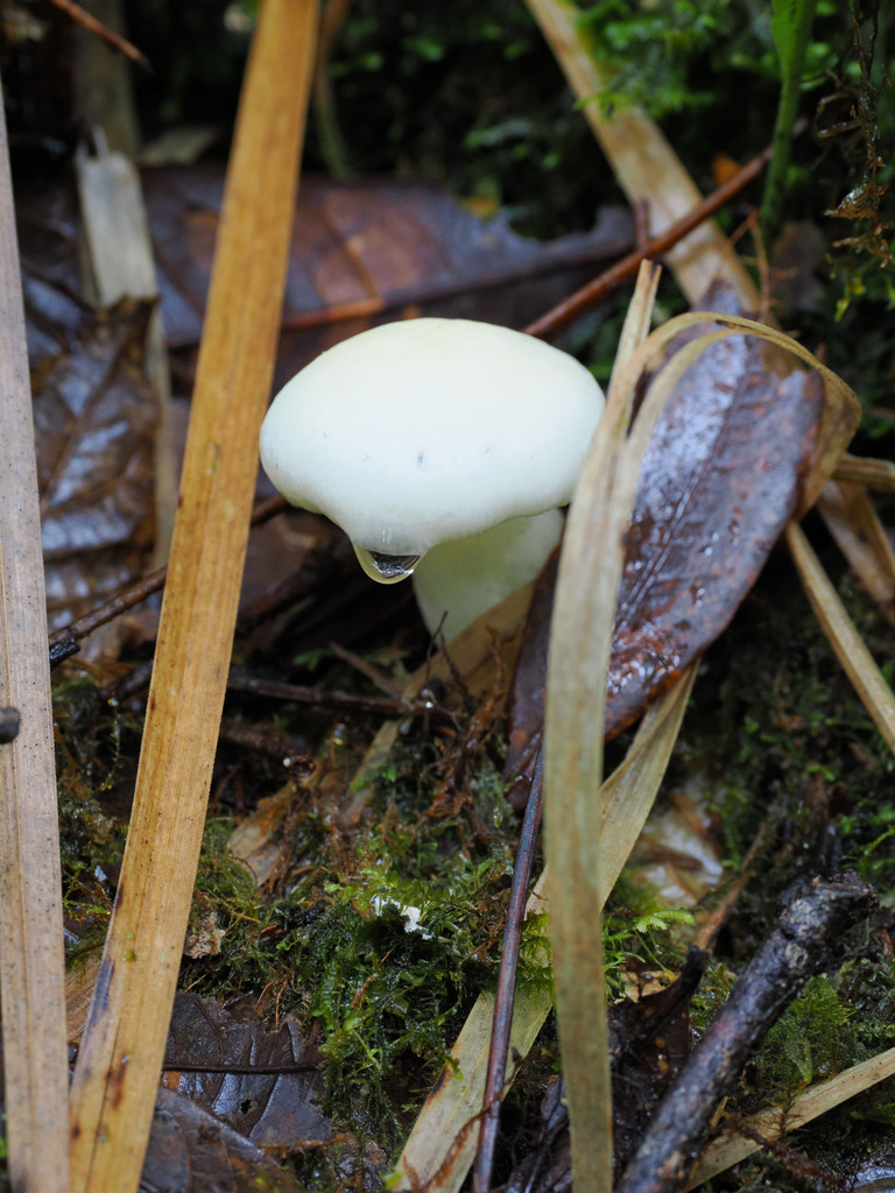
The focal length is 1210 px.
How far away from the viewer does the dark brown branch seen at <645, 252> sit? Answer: 15.8 cm, roughly.
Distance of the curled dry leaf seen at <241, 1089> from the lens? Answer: Around 10.7 cm.
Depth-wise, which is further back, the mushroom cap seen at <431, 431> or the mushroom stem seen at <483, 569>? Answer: The mushroom stem is more distant.
